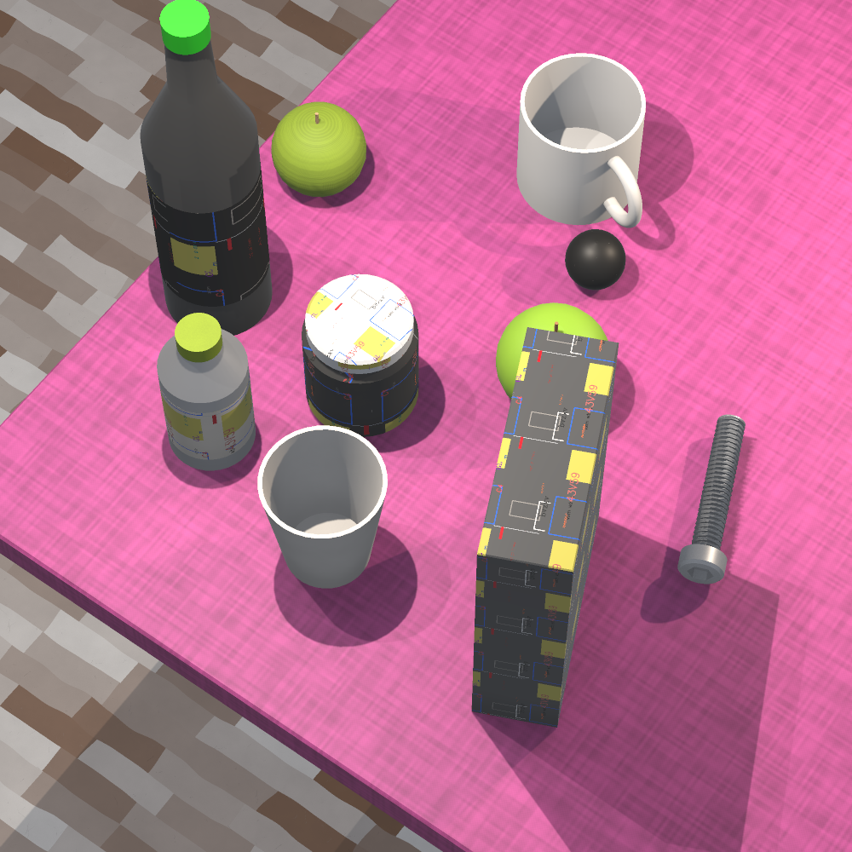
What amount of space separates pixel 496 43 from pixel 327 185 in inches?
7.93

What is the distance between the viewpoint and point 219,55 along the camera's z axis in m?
2.942

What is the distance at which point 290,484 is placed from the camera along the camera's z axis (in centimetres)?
170.0

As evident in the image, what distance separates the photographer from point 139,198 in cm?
284.0

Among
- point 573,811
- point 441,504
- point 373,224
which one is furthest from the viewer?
point 373,224

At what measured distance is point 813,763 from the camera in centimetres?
165.0

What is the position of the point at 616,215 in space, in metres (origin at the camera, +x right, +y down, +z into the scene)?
(0.135, -0.150, 1.839)

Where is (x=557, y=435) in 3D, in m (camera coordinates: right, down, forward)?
(0.077, 0.006, 1.523)

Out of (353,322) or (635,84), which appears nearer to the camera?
(353,322)

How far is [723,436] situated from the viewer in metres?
1.747

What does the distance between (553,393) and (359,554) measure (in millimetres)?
211

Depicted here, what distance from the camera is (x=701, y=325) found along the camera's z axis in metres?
1.822

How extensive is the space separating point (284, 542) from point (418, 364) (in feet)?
0.580

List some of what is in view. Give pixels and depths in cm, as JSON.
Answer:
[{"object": "jar", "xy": [360, 354], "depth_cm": 169.6}, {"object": "ball", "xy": [595, 259], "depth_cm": 180.3}]

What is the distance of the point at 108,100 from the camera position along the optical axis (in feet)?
9.542

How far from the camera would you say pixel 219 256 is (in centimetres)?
173.1

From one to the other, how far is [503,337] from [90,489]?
0.298 meters

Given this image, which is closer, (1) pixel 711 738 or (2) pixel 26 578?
(1) pixel 711 738
